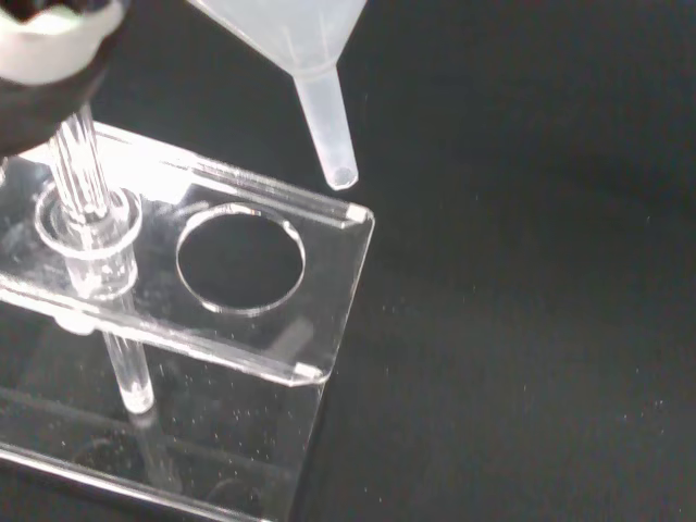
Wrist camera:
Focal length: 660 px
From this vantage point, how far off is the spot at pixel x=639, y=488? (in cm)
40.5 centimeters
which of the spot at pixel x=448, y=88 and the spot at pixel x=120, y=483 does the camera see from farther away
The spot at pixel x=448, y=88
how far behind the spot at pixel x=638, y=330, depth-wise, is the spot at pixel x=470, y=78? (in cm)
12.4 centimeters
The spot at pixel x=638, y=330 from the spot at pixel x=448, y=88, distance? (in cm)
25.7 centimeters
